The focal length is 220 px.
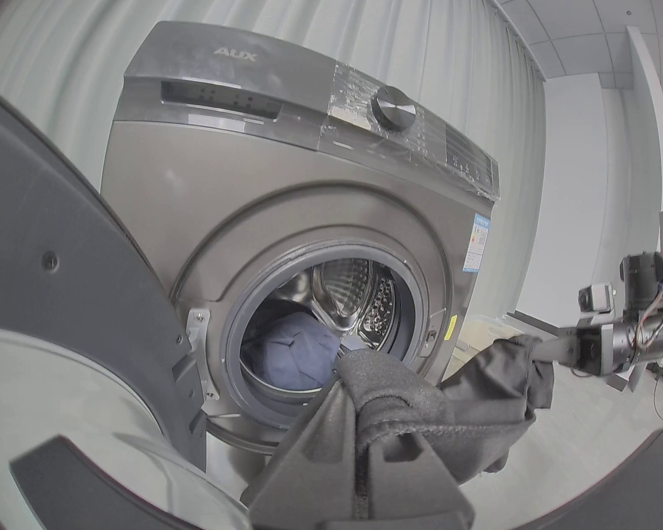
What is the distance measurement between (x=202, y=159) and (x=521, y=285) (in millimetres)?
2700

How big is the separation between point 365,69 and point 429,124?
736mm

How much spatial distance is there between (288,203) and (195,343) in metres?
0.18

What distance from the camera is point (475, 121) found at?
3.214 ft

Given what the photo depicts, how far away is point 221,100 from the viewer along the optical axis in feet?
0.55

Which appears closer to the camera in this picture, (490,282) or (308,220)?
(308,220)

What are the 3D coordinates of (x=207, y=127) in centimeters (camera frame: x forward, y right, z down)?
(17.1, -11.9, -12.7)

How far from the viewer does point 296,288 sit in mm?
560

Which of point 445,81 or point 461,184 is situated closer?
point 461,184

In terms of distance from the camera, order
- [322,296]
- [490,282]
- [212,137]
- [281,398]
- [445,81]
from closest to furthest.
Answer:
[212,137]
[281,398]
[322,296]
[445,81]
[490,282]

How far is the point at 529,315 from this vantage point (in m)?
1.74

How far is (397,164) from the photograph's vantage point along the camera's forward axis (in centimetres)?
25.2

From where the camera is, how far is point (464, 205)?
32.2 cm

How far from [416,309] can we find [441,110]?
108.3 cm

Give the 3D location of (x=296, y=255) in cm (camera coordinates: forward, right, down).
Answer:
(24.3, -3.9, -1.1)

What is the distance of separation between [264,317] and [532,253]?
8.446ft

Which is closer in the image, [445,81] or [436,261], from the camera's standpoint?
[436,261]

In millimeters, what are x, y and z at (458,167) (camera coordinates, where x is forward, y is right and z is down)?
(288, 196, -153)

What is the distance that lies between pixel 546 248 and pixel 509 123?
4.410 ft

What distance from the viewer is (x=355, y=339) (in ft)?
2.10

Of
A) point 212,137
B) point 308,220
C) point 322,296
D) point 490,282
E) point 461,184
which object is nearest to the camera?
point 212,137

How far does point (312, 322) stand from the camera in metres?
0.54

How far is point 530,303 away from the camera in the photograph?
173.3 centimetres
